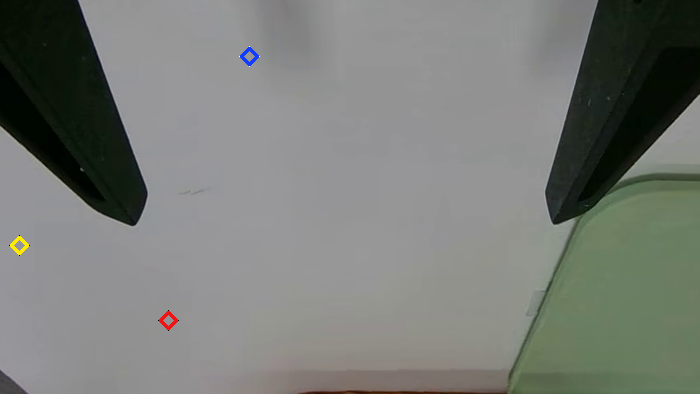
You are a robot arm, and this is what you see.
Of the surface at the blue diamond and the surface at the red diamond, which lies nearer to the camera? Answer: the surface at the blue diamond
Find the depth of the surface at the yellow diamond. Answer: approximately 12.1 inches
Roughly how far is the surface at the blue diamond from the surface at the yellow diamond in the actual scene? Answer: approximately 7.7 inches
